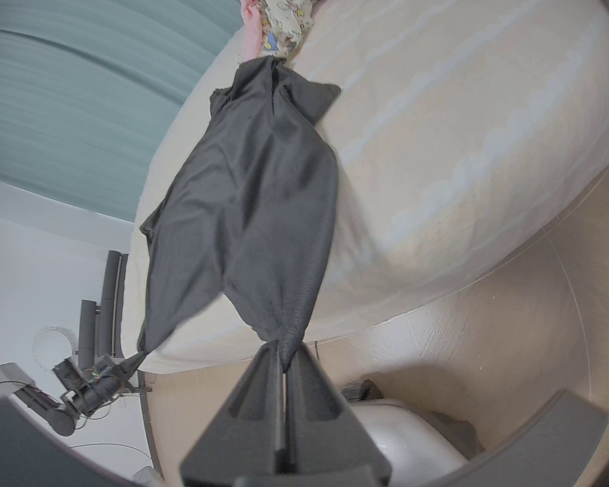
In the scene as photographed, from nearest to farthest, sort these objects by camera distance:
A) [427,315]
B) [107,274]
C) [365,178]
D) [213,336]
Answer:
[365,178]
[213,336]
[427,315]
[107,274]

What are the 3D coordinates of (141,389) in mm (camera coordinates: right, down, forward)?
(-1796, 1705, 1538)

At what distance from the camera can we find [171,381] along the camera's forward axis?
1.236 m

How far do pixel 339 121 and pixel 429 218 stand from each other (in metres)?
0.120

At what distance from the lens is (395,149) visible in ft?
0.444

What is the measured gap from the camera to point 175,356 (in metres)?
0.368

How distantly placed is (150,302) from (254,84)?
532mm

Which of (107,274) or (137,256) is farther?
(107,274)

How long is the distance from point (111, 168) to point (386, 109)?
2.428 metres

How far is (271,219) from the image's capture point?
6.97 inches

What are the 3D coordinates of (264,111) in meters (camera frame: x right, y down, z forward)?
(-0.054, -0.194, 0.258)

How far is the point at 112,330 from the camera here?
1446 millimetres

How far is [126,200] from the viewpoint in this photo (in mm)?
1769

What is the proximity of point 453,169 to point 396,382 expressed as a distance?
535mm

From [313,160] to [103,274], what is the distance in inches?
114.62

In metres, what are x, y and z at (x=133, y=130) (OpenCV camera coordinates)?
(-1.462, -0.993, 1.219)

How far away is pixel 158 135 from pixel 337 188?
2.003 metres

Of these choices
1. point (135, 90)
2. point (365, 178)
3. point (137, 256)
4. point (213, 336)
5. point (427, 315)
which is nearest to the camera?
point (365, 178)

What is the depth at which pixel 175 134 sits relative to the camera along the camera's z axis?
0.783 metres

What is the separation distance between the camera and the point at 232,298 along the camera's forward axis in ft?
0.681

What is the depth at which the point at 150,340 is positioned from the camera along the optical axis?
0.370m

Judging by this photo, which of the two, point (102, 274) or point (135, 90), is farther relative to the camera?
point (102, 274)

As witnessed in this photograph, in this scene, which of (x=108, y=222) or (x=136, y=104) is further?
(x=108, y=222)
